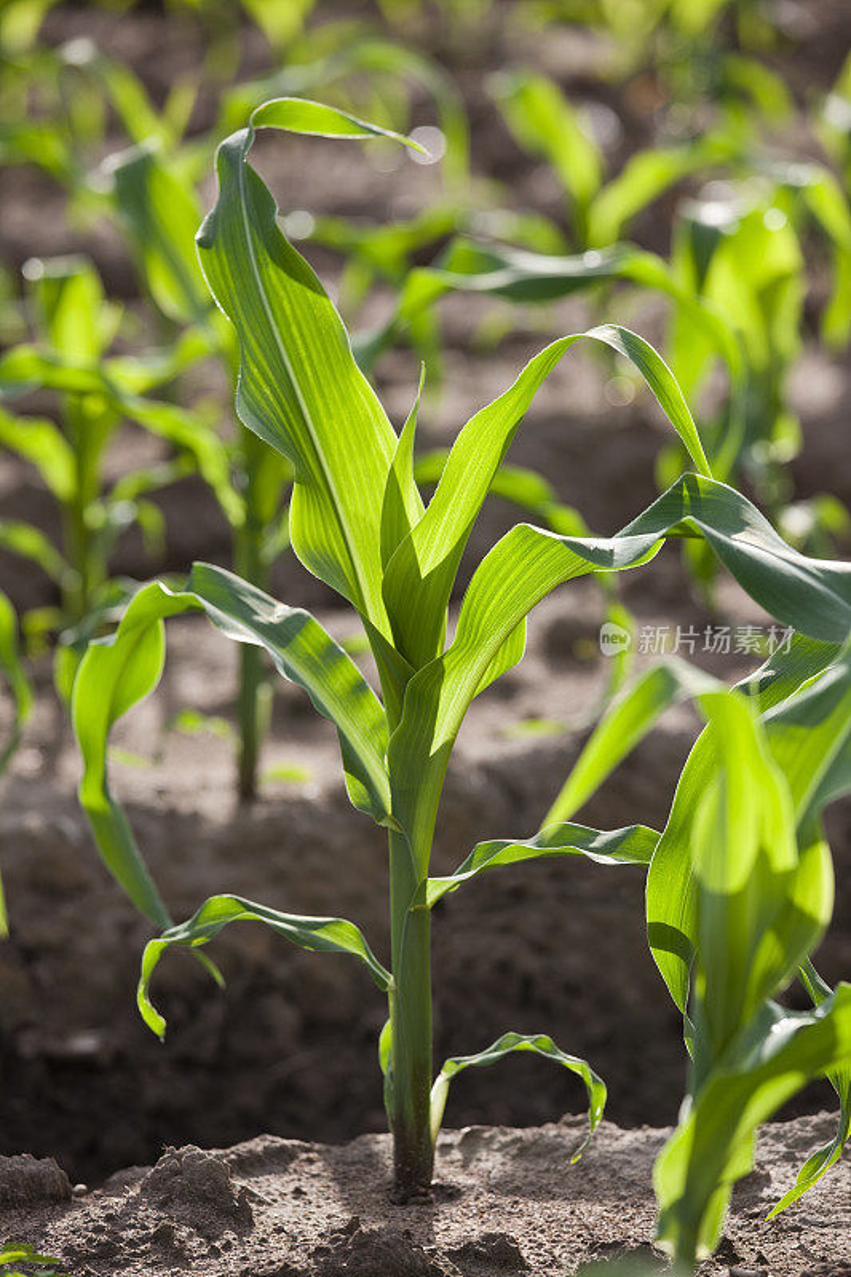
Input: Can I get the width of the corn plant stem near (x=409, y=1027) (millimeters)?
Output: about 13 millimeters
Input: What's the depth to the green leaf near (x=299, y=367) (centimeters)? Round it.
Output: about 74 centimeters
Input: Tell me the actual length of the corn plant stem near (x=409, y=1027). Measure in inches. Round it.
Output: about 5 inches
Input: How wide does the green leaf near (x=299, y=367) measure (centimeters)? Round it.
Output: about 4 centimeters
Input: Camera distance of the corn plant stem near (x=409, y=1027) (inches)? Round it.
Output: about 30 inches
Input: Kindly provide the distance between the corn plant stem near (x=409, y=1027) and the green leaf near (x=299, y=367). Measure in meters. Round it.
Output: about 0.24 meters
